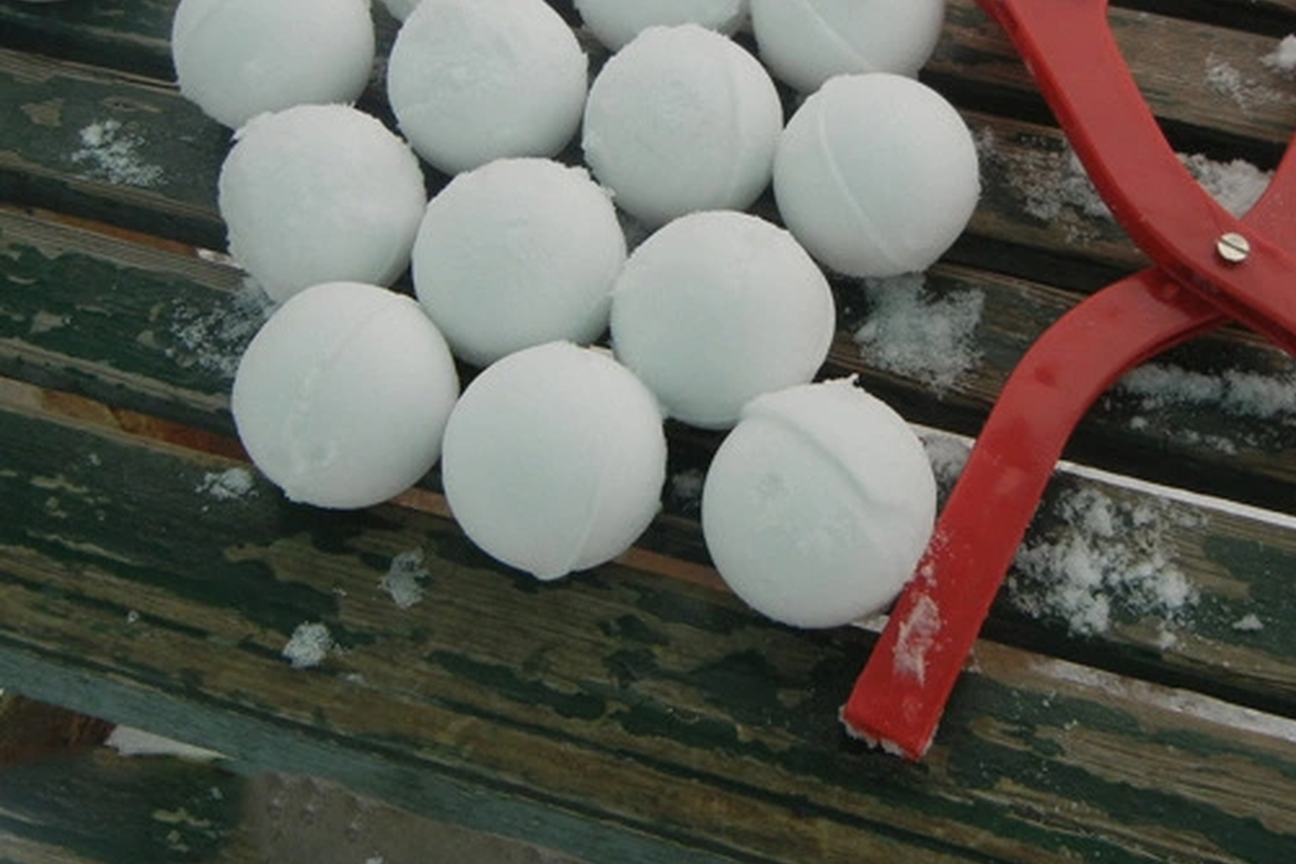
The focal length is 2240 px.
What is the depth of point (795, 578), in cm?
62.9
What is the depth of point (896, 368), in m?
0.70
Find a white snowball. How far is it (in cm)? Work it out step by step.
Pixel: (818, 505)
Endpoints: (785, 622), (852, 384)
Apparent span = sqrt((852 - 785)^2 + (622 - 384)^2) = 247 px
Actual span: about 7.0 cm
Depth = focal length * actual span / apparent span = 2240 * 7.0 / 247 = 63.5 cm
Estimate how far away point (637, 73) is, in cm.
70.2
